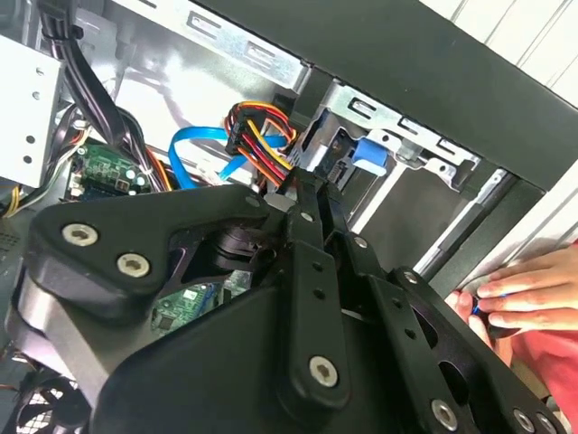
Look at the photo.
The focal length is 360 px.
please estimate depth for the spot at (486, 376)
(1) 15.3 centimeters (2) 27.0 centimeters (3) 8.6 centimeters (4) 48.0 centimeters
(3) 8.6 centimeters
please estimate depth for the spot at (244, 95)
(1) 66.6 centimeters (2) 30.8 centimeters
(2) 30.8 centimeters
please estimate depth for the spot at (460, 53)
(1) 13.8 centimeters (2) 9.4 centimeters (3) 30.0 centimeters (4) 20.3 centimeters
(1) 13.8 centimeters
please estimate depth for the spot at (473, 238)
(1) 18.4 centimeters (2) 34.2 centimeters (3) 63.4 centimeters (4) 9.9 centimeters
(1) 18.4 centimeters
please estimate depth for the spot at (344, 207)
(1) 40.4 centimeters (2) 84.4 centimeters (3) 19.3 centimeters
(3) 19.3 centimeters
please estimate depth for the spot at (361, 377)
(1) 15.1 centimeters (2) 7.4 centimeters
(2) 7.4 centimeters
